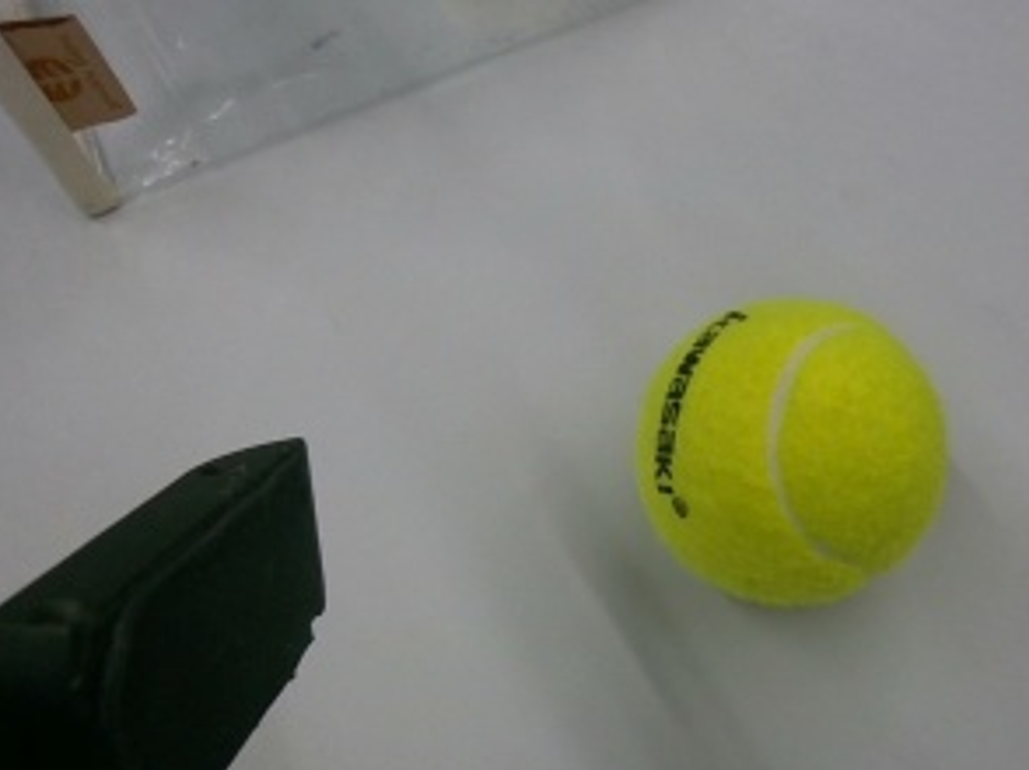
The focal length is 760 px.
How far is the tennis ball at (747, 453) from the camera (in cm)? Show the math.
Actual size ≈ 5.9 cm
Edges: (638, 453), (943, 453)
Size in the image = 943 − 638 = 305 px
Distance from the camera = focal length × actual size / size in the image = 760 × 5.9 / 305 = 14.7 cm
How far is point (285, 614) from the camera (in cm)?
7.9
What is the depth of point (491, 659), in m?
0.182
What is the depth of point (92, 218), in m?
0.232
